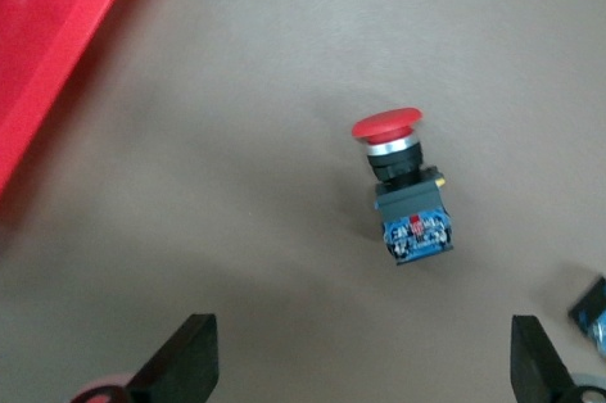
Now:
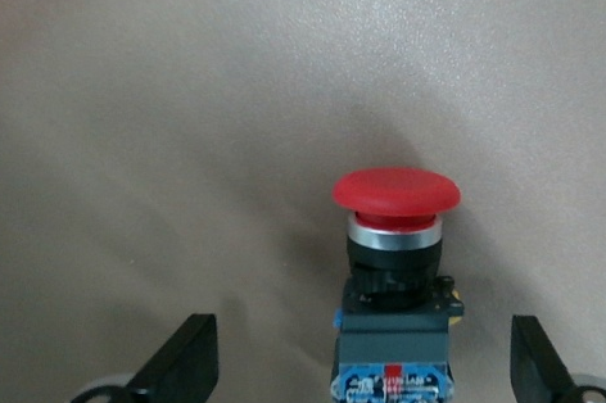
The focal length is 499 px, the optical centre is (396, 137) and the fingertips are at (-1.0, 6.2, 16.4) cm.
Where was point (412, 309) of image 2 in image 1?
[415, 183]
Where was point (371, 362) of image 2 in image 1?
[401, 217]
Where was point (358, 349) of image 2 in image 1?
[392, 212]
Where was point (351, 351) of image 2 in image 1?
[388, 214]
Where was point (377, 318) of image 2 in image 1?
[397, 192]
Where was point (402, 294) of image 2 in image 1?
[407, 176]
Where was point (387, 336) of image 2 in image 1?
[405, 201]
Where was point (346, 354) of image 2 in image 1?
[386, 217]
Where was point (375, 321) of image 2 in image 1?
[396, 194]
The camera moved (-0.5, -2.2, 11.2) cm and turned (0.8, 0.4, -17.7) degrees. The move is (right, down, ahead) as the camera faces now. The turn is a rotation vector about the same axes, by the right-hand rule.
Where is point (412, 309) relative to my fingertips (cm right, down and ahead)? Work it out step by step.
In image 1: (415, 183)
Lens distortion: small
Corrected for the turn = (415, 183) rotated by (-0.8, -0.4, 17.7) degrees = (396, 193)
Shift in y = 193 - 309 = -116 px
Pixels from centre = 193 - 137 = 56 px
Depth = (focal length × move down - pixels from centre × move ahead) / shift = (499 × (-2.2) - 56 × 11.2) / (-116) = (-1097.8 - 627.2) / (-116) = -1725 / (-116) = 14.9 cm
Right of the camera = (x - centre x) × depth / focal length = (412 - 396) × 14.9 / 499 = 0.5 cm
Down from the camera = (y - centre y) × depth / focal length = (309 - 137) × 14.9 / 499 = 5.1 cm
Offset = (right, down, depth) - fingertips = (0.5, 5.1, 14.9) - (-1.0, 6.2, 16.4) = (1.5, -1.1, -1.5) cm
Between the fingers? maybe
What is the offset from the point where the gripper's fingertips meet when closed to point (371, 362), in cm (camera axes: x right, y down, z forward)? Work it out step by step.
In image 1: (401, 217)
Lens distortion: small
Corrected for the turn = (401, 217) rotated by (-0.8, -0.4, 17.7) degrees = (372, 221)
Shift in y = 221 - 362 = -141 px
Pixels from centre = 221 - 137 = 84 px
Depth = (focal length × move down - pixels from centre × move ahead) / shift = (499 × (-2.2) - 84 × 11.2) / (-141) = (-1097.8 - 940.8) / (-141) = -2038.6 / (-141) = 14.5 cm
Right of the camera = (x - centre x) × depth / focal length = (371 - 396) × 14.5 / 499 = -0.7 cm
Down from the camera = (y - centre y) × depth / focal length = (362 - 137) × 14.5 / 499 = 6.5 cm
Offset = (right, down, depth) - fingertips = (-0.7, 6.5, 14.5) - (-1.0, 6.2, 16.4) = (0.3, 0.3, -1.9) cm
Between the fingers? yes
